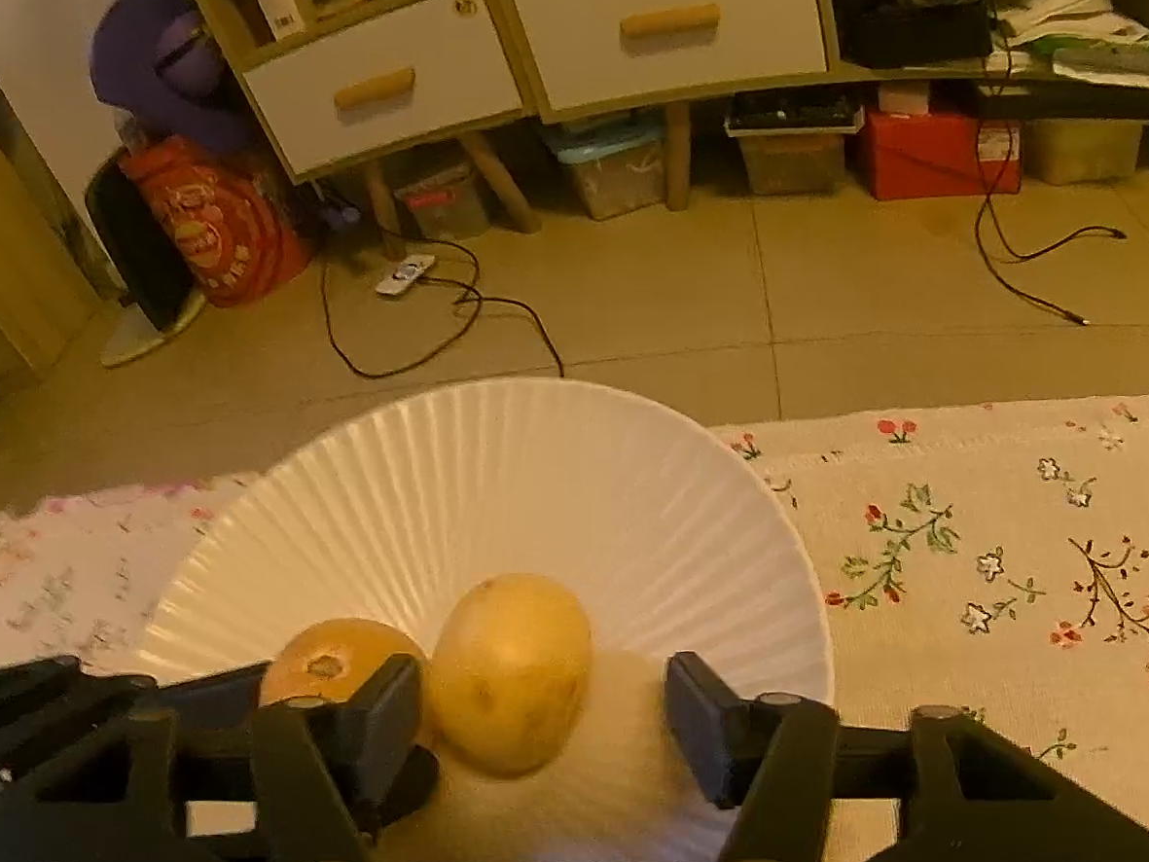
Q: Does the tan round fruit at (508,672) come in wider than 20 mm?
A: yes
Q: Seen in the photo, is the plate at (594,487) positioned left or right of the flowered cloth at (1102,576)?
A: left
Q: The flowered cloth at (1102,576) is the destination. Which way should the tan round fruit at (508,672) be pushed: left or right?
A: right
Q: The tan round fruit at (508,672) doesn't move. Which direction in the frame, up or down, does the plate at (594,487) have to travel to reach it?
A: down
